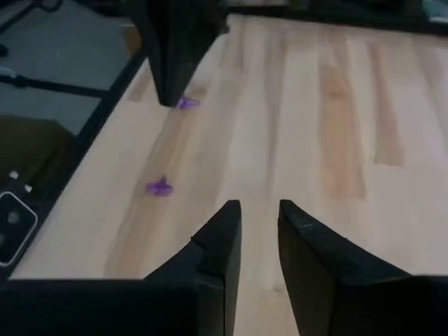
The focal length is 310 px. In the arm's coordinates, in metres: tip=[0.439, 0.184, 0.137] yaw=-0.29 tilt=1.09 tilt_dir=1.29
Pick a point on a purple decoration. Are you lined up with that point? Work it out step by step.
Purple decoration: pixel (158, 188)
Going straight down, the gripper lands at: (253, 323)
Offset right in the image ~ -0.084 m
Offset up in the image ~ 0.112 m
Image right, in the arm's axes = (cos(yaw), sin(yaw)) = (cos(-0.29), sin(-0.29)) = (0.958, -0.286)
Image up, in the arm's axes = (-sin(yaw), cos(yaw)) = (0.286, 0.958)
Move = offset right * image right + offset up * image up = -0.084 * (0.958, -0.286) + 0.112 * (0.286, 0.958) = (-0.048, 0.131) m
Target = tip + move = (0.439, 0.184) + (-0.048, 0.131) = (0.391, 0.315) m
Distance to move = sqrt((-0.048)**2 + 0.131**2) = 0.140 m
Lined up (within 0.02 m)? 0.140 >= 0.02, so no
